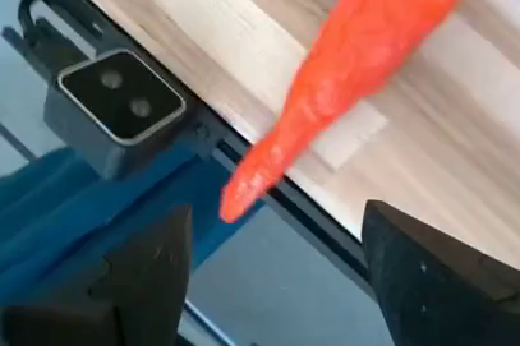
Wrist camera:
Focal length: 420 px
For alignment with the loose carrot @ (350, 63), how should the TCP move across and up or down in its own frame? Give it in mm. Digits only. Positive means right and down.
[25, -35]

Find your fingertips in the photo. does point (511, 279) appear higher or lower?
lower

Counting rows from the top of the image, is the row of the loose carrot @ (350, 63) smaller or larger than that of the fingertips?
smaller

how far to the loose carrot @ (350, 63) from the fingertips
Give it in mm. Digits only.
58

